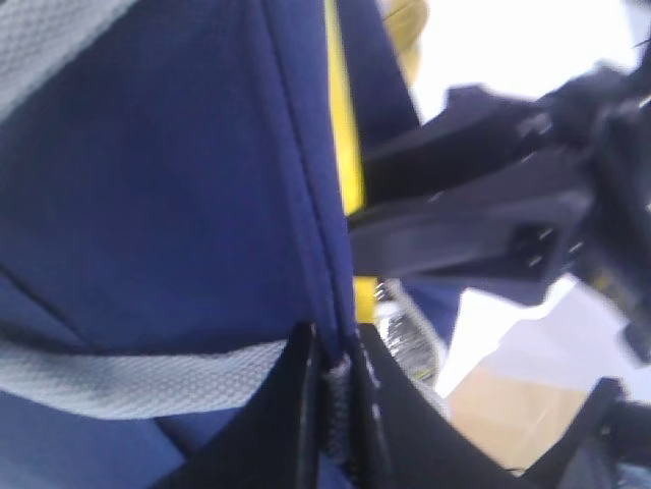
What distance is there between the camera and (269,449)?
6.9cm

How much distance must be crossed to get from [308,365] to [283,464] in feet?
0.096

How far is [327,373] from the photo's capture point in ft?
0.329

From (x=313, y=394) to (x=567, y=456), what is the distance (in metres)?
0.592

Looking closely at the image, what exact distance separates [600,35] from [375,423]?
0.736m

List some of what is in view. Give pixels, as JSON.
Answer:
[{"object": "grey webbing strap", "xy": [133, 378]}]

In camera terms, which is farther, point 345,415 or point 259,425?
point 345,415

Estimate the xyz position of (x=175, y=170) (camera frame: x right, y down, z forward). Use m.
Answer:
(-0.040, -0.015, 0.135)

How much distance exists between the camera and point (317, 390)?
9.6cm

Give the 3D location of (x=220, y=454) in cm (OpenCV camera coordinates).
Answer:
(-1.4, 3.0, 6.8)

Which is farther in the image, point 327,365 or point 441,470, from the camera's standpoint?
point 327,365

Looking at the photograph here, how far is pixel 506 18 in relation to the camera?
53.0cm

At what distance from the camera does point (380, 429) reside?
0.074 m

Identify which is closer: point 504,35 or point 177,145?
point 177,145

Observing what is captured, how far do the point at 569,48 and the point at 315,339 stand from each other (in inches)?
24.67

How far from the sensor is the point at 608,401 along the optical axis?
616 mm

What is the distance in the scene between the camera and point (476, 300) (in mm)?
481

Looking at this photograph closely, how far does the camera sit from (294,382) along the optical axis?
88 millimetres
